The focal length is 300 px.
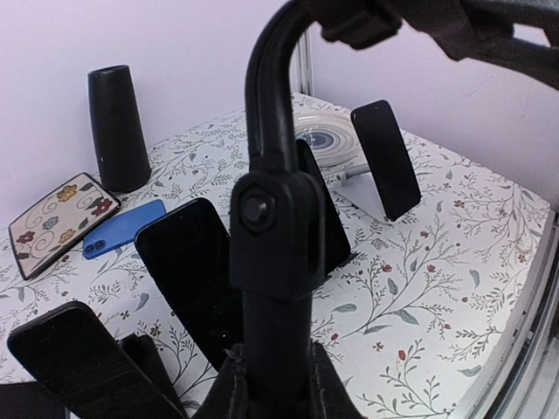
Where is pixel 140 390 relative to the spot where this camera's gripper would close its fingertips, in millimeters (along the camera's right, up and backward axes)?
(-100, -84, -80)

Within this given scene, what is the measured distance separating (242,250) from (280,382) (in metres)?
0.038

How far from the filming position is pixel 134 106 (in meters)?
0.448

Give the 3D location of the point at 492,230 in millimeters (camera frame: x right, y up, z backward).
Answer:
(307, -35, -348)

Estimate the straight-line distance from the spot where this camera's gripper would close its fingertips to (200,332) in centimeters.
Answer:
15.2

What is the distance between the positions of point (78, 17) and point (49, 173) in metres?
0.322

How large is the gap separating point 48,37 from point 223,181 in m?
0.444

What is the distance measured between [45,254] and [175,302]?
336mm

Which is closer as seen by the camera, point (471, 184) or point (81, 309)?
point (81, 309)

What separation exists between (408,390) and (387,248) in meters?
0.177

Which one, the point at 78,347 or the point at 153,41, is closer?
the point at 78,347

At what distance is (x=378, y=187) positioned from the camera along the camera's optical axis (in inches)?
13.68

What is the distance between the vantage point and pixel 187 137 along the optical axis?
64.3 cm

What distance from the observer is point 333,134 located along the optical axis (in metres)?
0.561

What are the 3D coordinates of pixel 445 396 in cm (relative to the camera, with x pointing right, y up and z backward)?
(15.5, -17.6, -20.4)

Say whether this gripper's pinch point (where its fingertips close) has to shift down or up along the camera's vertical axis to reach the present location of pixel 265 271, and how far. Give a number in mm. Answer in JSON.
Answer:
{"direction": "up", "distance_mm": 37}

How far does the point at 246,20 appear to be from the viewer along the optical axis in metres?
0.622

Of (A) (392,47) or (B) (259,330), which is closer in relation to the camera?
(B) (259,330)

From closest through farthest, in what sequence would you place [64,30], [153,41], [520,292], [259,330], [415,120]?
[259,330] < [520,292] < [64,30] < [153,41] < [415,120]

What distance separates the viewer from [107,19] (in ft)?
1.437

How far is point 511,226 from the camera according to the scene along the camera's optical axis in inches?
13.62

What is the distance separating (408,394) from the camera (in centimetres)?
21.5

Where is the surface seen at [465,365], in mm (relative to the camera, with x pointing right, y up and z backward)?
(184, -157, -223)

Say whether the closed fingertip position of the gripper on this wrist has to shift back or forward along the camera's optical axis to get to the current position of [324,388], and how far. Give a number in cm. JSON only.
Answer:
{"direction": "back", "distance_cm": 2.8}

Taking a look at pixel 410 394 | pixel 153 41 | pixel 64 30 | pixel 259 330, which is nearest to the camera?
pixel 259 330

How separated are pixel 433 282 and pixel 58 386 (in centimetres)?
37.0

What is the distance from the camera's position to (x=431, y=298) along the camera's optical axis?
0.943 ft
